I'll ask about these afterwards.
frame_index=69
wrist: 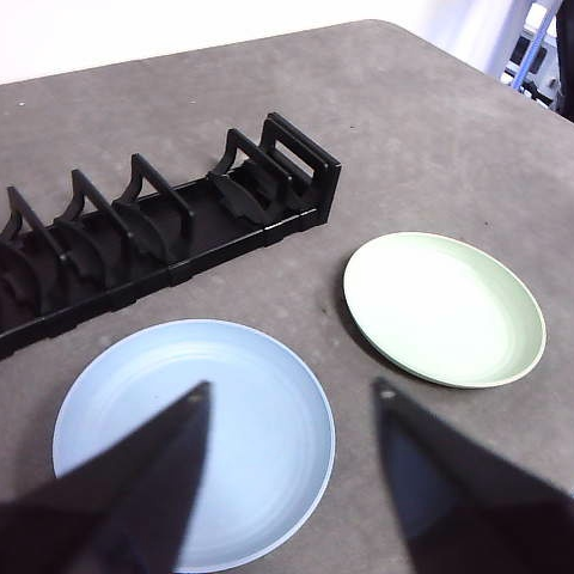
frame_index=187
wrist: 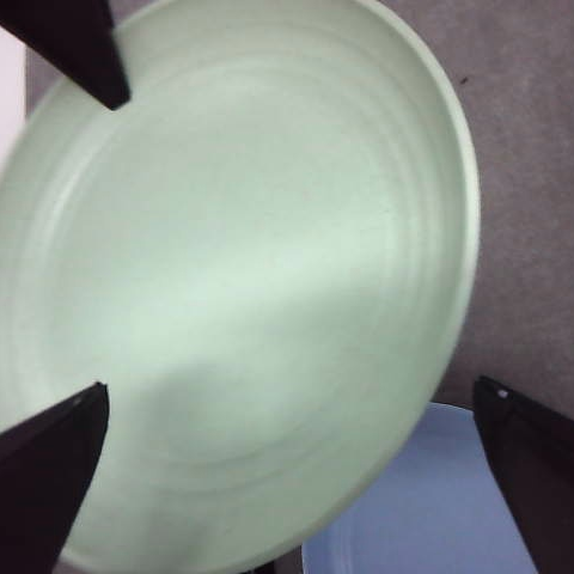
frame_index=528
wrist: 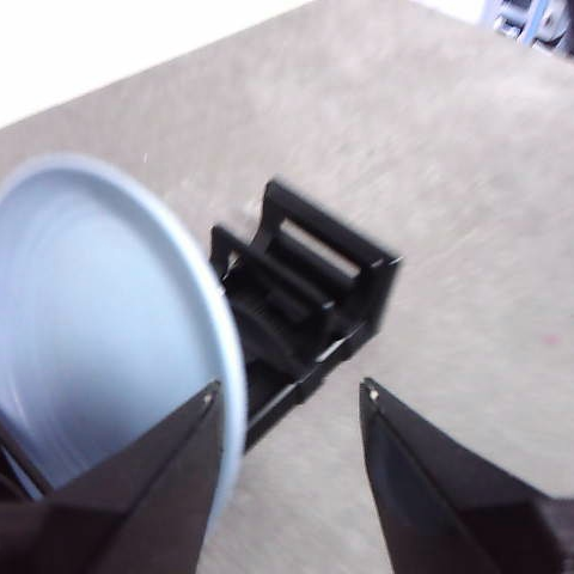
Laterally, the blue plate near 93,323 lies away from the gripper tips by 4.0 inches to the left.
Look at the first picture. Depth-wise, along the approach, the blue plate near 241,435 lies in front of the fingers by 9.3 inches.
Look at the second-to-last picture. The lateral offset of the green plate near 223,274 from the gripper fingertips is 1.0 inches to the left.
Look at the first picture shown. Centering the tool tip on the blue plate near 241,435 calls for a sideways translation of 1.5 inches to the left.
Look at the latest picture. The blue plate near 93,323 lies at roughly 11.0 inches from the camera.
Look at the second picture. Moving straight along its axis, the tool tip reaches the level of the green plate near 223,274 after 2.6 inches.
